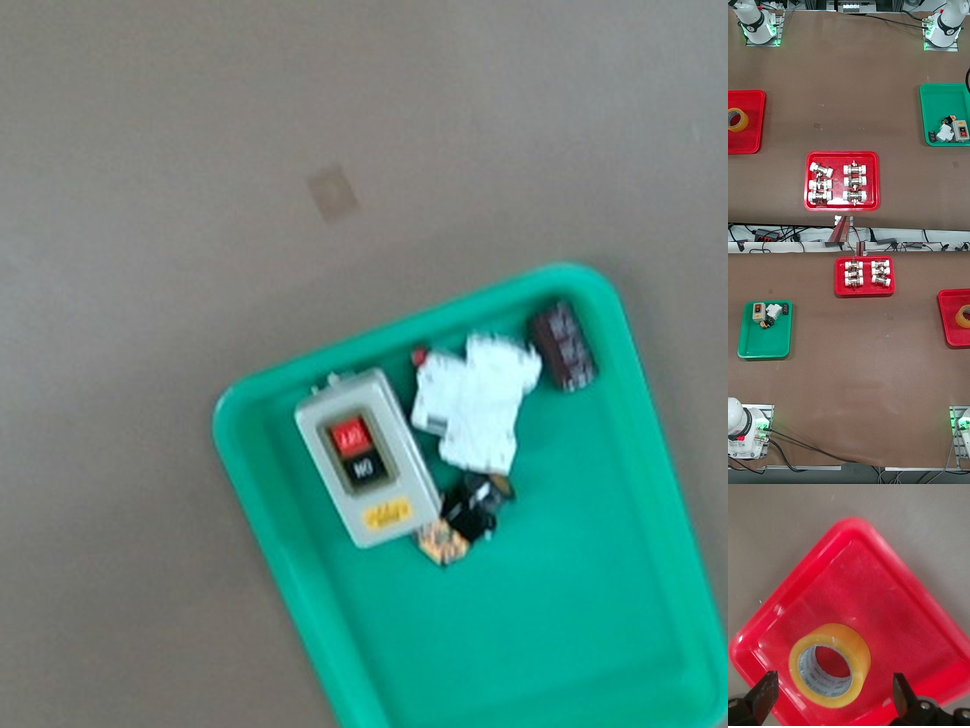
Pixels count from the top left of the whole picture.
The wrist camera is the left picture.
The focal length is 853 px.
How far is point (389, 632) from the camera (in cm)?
59.6
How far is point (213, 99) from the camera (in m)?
0.505
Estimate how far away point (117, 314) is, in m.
0.548
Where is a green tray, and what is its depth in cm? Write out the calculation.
Position in the image: (588, 665)
Edges: (292, 619), (675, 481)
Apparent size = sqrt((675 - 292)^2 + (619 - 481)^2) = 407 px
Actual size ≈ 26.2 cm
Distance from the camera = focal length * actual size / apparent size = 853 * 26.2 / 407 = 54.9 cm
